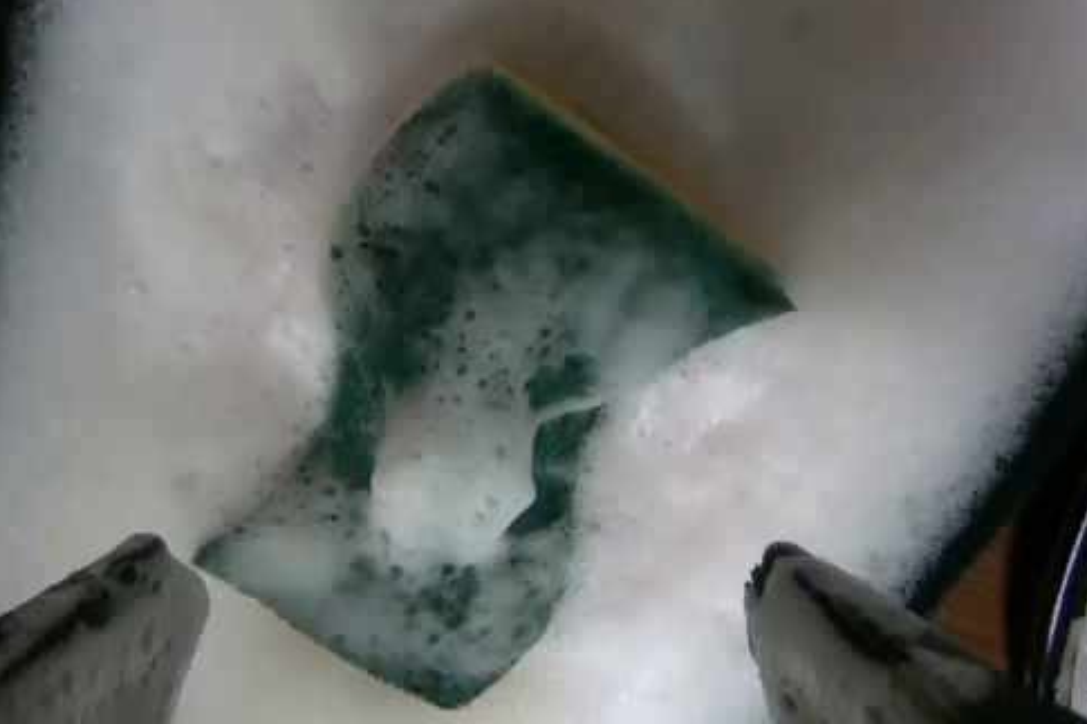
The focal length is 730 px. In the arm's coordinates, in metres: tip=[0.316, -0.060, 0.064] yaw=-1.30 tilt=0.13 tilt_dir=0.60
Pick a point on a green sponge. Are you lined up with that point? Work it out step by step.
Green sponge: pixel (503, 368)
Spot straight below the gripper: (469, 416)
Gap right in the picture ~ 0.006 m
Gap up in the picture ~ 0.010 m
Picture right, in the arm's axes = (cos(yaw), sin(yaw)) = (cos(-1.30), sin(-1.30)) = (0.267, -0.964)
Picture up, in the arm's axes = (-sin(yaw), cos(yaw)) = (0.964, 0.267)
Move = gap right * picture right + gap up * picture up = 0.006 * (0.267, -0.964) + 0.010 * (0.964, 0.267) = (0.011, -0.003) m
Target = tip + move = (0.316, -0.060) + (0.011, -0.003) = (0.327, -0.063) m
Length of the move = sqrt(0.011**2 + (-0.003)**2) = 0.011 m
Lined up (within 0.02 m)? 0.011 < 0.02, so yes
